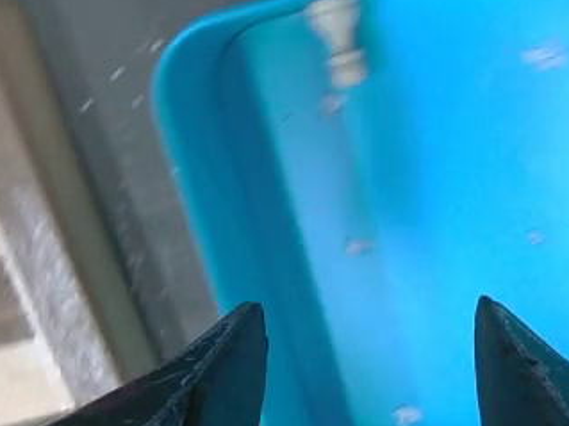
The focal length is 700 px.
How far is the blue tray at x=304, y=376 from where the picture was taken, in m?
0.259 meters.
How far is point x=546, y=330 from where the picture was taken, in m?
0.235 meters.
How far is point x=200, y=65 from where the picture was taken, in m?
0.215 meters.
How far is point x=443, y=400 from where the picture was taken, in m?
0.249 meters.
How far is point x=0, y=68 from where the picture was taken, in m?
0.237 meters.
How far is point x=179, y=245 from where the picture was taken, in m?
0.261 meters.
